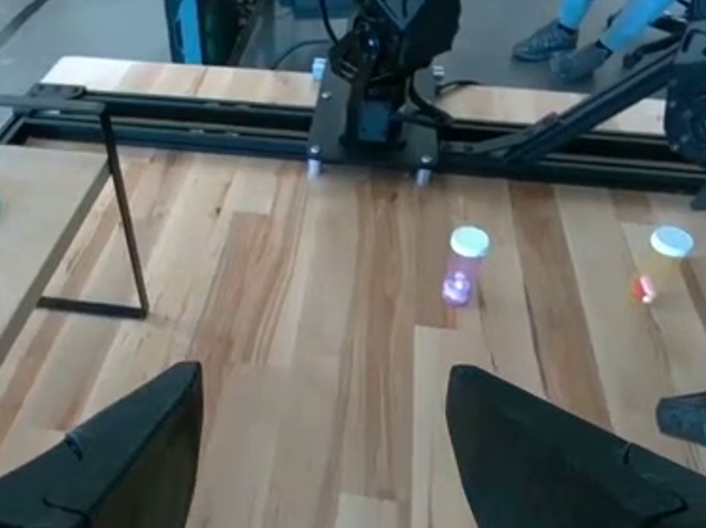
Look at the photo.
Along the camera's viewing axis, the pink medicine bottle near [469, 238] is forty-five centimetres out.
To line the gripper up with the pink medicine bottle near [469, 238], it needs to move thirteen centimetres to the right.
